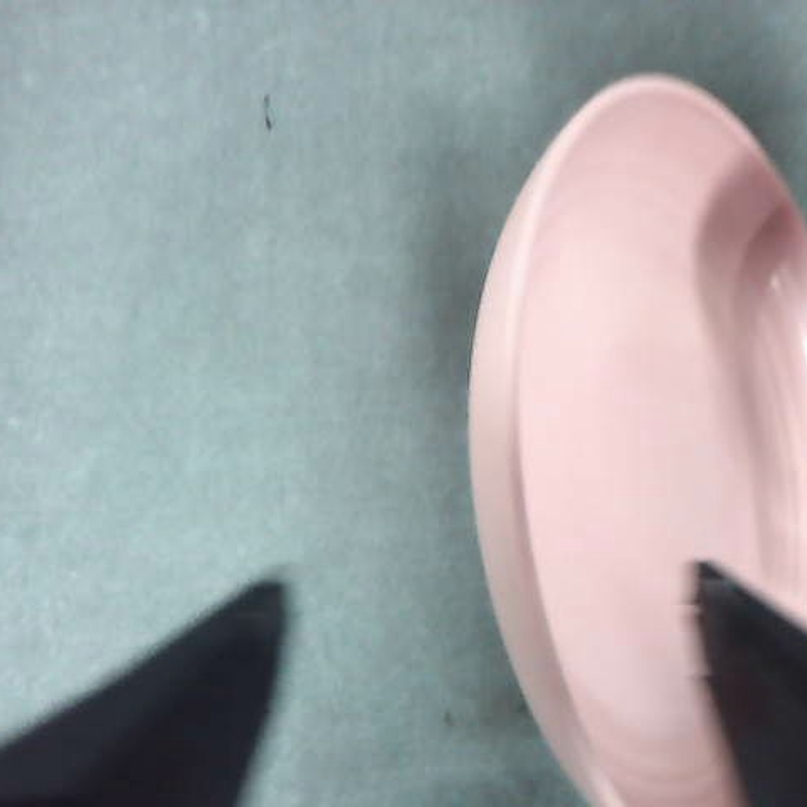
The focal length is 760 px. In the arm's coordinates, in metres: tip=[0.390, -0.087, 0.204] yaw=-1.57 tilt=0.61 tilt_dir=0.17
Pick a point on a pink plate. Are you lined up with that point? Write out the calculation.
Pink plate: at (664, 412)
Going straight down, the gripper lands at: (506, 588)
Gap right in the picture ≈ 0.041 m
Gap up in the picture ≈ 0.054 m
Picture right, in the arm's axes = (cos(yaw), sin(yaw)) = (cos(-1.57), sin(-1.57)) = (0.001, -1.000)
Picture up, in the arm's axes = (-sin(yaw), cos(yaw)) = (1.000, 0.001)
Move = gap right × picture right + gap up × picture up = 0.041 × (0.001, -1.000) + 0.054 × (1.000, 0.001) = (0.054, -0.041) m
New position = tip + move = (0.390, -0.087) + (0.054, -0.041) = (0.444, -0.128) m
Length of the move = √(0.054² + (-0.041)²) = 0.068 m
Lined up (within 0.02 m)? 0.068 ≥ 0.02, so no
